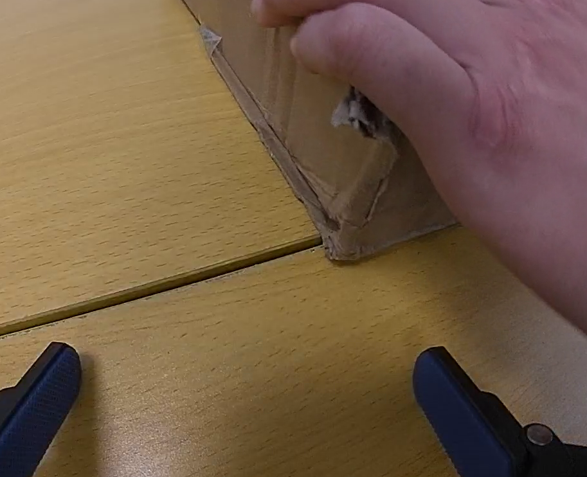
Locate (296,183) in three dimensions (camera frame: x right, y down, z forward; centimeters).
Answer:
(0.1, -2.1, 14.9)

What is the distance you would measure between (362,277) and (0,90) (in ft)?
0.70

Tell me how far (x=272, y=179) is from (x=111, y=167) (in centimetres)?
6.6

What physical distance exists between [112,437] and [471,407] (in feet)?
0.33

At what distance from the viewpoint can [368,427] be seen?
0.11m

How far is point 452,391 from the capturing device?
0.09 meters

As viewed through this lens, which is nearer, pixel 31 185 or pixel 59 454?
pixel 59 454

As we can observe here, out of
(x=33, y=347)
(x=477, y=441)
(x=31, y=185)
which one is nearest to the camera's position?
(x=477, y=441)

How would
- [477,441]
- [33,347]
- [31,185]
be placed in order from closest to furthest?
[477,441] < [33,347] < [31,185]

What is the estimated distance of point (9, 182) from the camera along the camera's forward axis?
0.14 meters

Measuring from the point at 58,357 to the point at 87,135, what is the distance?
0.10 m

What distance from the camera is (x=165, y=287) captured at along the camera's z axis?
0.417 ft

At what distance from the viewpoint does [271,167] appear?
0.16m

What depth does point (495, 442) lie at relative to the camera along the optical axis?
6.9cm

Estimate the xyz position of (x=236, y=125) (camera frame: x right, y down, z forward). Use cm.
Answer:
(-2.4, -4.9, 16.6)

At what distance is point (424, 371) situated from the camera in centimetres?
10.9

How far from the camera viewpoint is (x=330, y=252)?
0.14 meters

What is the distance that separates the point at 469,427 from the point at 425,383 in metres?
0.03

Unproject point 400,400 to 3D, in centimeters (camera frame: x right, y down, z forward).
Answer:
(3.6, 5.2, 11.9)

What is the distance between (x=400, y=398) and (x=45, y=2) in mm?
349

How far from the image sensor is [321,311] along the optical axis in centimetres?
13.2

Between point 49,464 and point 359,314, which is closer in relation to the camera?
point 49,464
